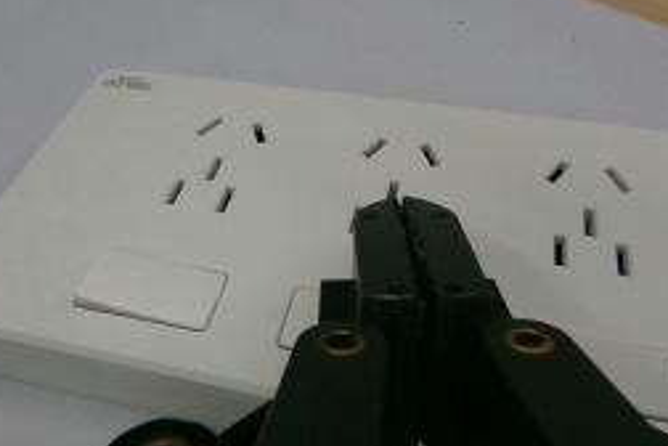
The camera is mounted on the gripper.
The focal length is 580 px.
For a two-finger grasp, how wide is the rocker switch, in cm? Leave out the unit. 1.3
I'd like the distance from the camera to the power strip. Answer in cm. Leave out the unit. 12.9
